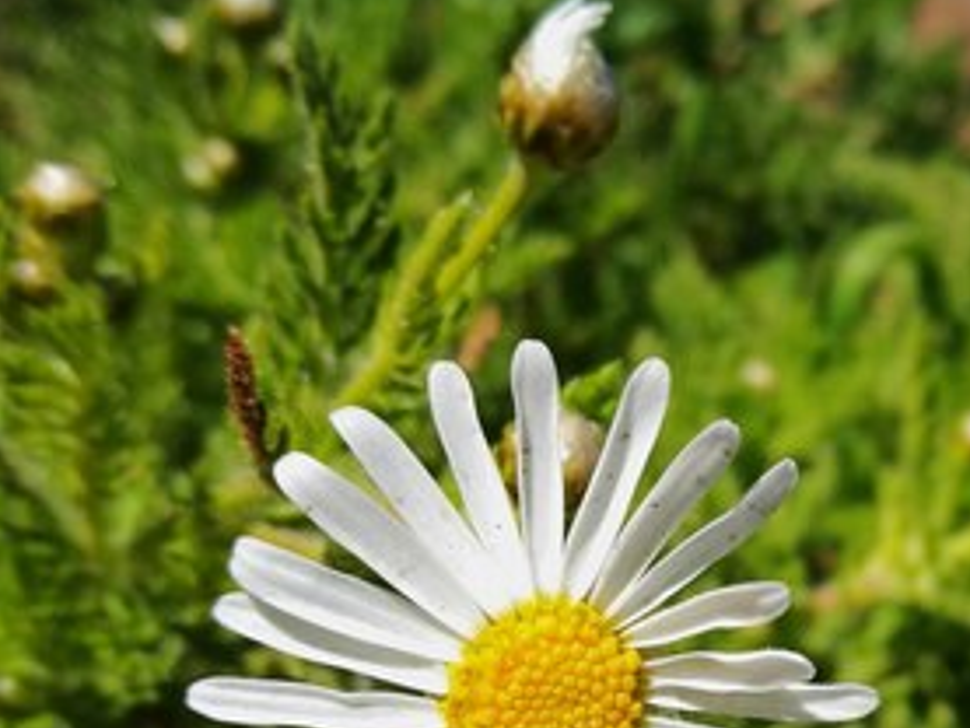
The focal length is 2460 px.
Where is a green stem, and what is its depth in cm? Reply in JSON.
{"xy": [435, 274], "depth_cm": 16.1}
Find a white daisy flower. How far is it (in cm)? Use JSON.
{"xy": [527, 708], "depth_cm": 15.4}
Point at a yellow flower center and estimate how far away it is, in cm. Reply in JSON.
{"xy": [544, 701], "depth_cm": 15.4}
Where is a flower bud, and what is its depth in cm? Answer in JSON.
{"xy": [562, 89], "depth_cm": 15.8}
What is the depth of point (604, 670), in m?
0.155
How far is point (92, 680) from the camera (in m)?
0.172
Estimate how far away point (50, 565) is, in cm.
17.4
